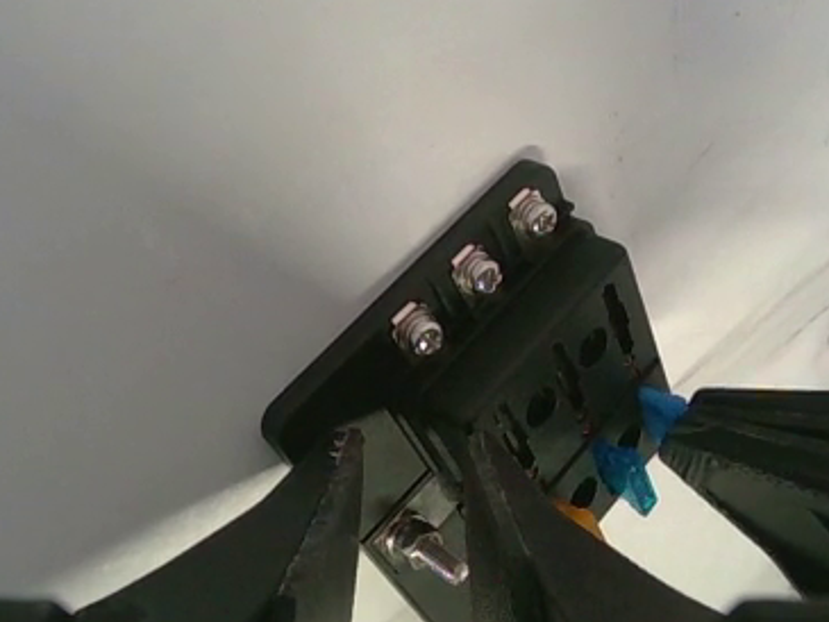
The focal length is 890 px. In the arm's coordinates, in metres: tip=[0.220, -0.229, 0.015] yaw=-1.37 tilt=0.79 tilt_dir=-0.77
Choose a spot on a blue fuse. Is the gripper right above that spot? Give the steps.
Blue fuse: at (621, 464)
Going straight down, the gripper lands at: (365, 434)
Error right in the image ≈ 0.049 m
Error up in the image ≈ -0.018 m
Image right, in the arm's axes = (cos(yaw), sin(yaw)) = (cos(-1.37), sin(-1.37)) = (0.199, -0.980)
Image up, in the arm's axes = (-sin(yaw), cos(yaw)) = (0.980, 0.199)
Move = error right × image right + error up × image up = 0.049 × (0.199, -0.980) + (-0.018) × (0.980, 0.199) = (-0.008, -0.052) m
New position = tip + move = (0.220, -0.229) + (-0.008, -0.052) = (0.212, -0.281) m
Distance to move = √((-0.008)² + (-0.052)²) = 0.053 m
Lined up (within 0.02 m)? 0.053 ≥ 0.02, so no
